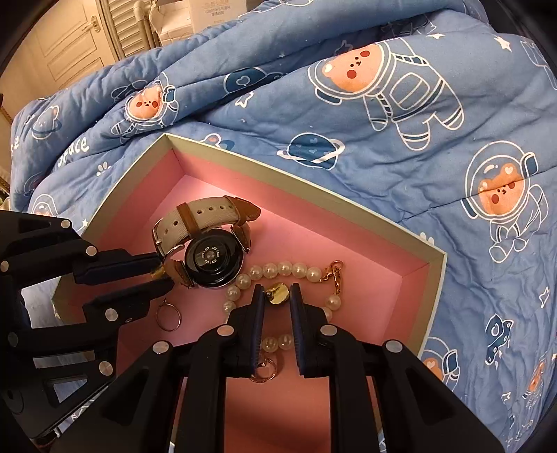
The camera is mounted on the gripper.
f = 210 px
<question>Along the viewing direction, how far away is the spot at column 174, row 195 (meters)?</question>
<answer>Roughly 0.158 m from the viewpoint.</answer>
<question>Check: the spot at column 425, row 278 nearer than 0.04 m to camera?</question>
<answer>No.</answer>
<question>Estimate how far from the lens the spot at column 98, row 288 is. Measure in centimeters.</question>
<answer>Estimated at 11.8 cm.</answer>
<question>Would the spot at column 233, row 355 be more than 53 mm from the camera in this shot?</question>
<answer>Yes.</answer>
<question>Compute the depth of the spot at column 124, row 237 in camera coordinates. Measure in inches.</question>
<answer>Roughly 5.2 in from the viewpoint.</answer>
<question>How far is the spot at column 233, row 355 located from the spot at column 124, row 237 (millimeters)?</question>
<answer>Estimated: 126 mm.</answer>
